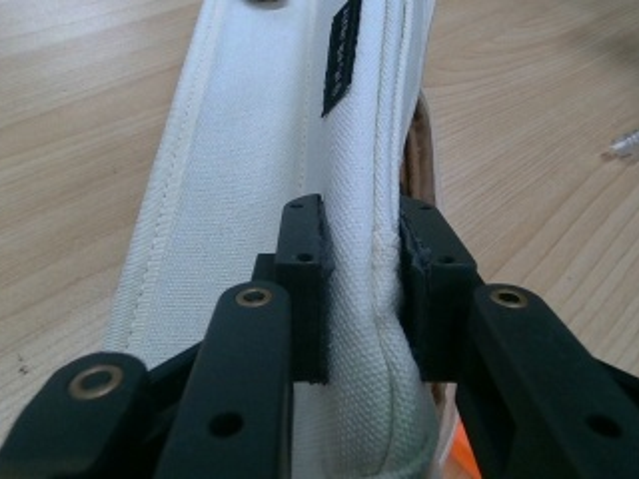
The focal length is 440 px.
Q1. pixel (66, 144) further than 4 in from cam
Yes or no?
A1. Yes.

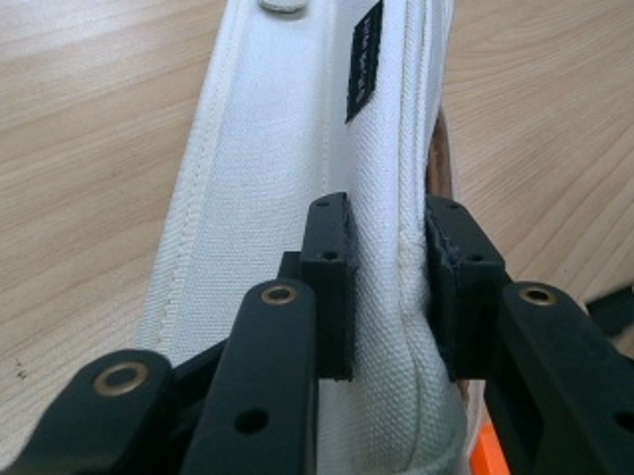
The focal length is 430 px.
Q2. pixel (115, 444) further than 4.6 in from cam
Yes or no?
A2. No.

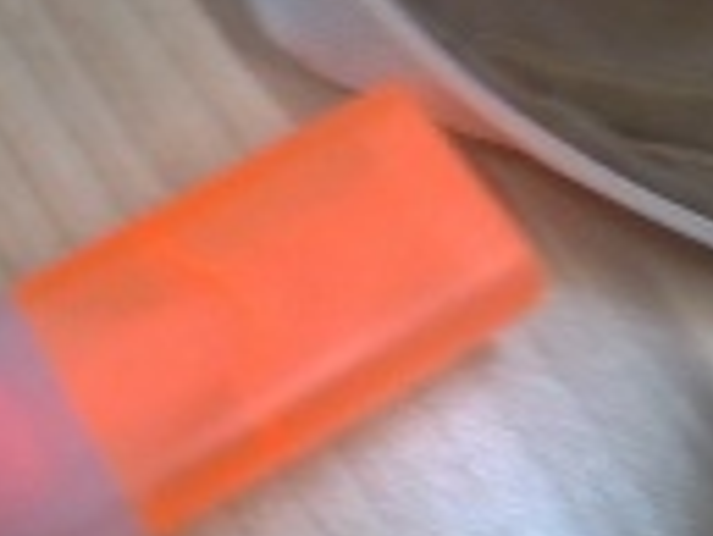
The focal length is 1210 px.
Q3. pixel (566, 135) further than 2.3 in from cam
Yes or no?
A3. Yes.

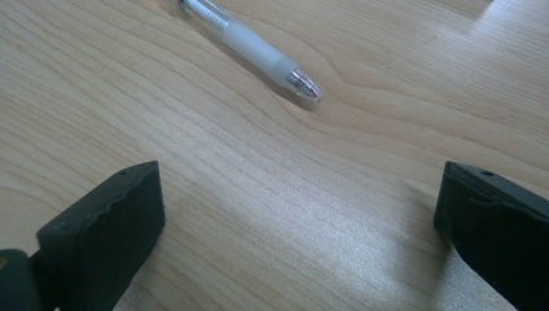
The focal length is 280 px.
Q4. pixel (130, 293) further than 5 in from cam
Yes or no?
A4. No.

